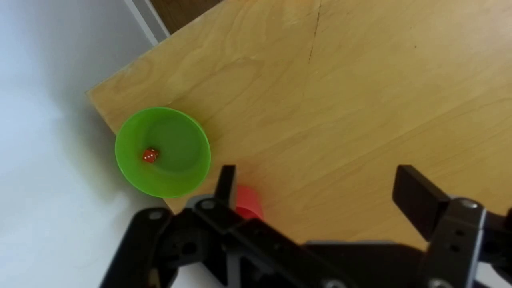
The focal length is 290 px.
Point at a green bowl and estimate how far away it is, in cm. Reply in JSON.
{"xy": [184, 180], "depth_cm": 40.4}
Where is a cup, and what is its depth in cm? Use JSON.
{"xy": [247, 200], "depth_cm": 36.8}
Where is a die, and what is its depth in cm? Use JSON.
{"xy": [151, 155], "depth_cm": 40.3}
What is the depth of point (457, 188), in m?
0.43
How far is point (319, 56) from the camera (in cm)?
37.5
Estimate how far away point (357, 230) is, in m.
0.45
